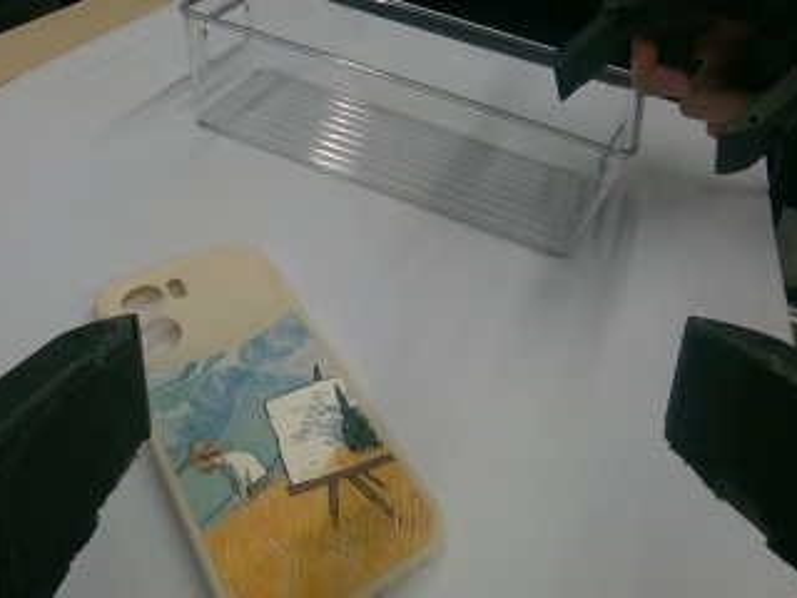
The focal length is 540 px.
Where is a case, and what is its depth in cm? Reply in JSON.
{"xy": [267, 437], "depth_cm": 20.8}
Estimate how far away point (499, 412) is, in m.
0.241
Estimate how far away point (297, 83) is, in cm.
40.2
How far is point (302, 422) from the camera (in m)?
0.214
